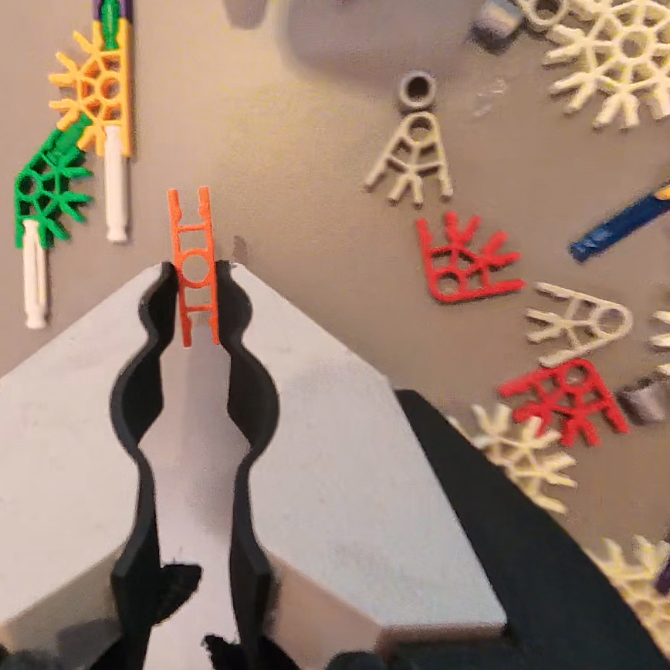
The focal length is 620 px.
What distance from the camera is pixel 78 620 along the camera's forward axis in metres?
0.063

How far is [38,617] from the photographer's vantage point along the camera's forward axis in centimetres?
5.9

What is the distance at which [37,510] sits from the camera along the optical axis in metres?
0.069

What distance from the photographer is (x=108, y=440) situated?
0.264 feet

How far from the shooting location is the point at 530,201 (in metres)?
0.183

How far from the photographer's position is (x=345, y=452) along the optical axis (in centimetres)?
8.6
